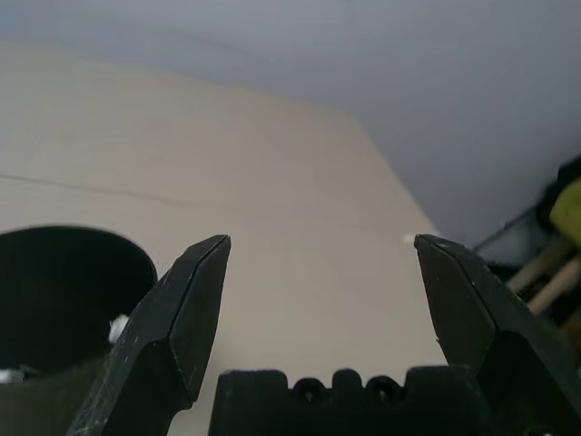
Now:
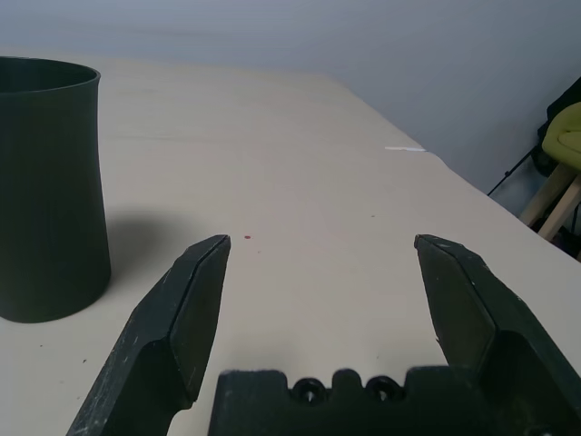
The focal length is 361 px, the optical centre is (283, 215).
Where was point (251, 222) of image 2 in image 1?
[272, 359]
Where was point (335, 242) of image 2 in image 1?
hidden
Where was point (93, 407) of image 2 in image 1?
on the gripper
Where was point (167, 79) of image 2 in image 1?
[195, 115]
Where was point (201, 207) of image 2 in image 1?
[223, 330]
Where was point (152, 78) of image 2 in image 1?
[181, 112]
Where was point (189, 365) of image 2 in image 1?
on the gripper
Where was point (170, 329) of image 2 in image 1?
on the gripper
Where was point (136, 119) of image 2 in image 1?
[163, 178]
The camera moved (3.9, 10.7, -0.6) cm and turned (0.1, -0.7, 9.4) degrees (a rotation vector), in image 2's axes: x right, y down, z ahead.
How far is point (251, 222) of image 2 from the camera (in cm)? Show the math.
Same point in image 1: (272, 359)
Lens distortion: small
With the camera's turn undone = (272, 359) rotated by (-0.1, 0.7, -9.4) degrees = (300, 359)
Parallax in y = 359 − 222 = 137 px
Pixels from centre = 359 − 215 = 144 px
Depth = (focal length × move down − pixels from centre × move ahead) ÷ parallax = (361 × 10.7 − 144 × (-0.6)) ÷ 137 = (3862.7 − (-86.4)) ÷ 137 = 3949.1 ÷ 137 = 28.8 cm
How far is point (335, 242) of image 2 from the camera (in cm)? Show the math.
Same point in image 1: hidden, so can't triangulate
Depth ≈ 27.4 cm
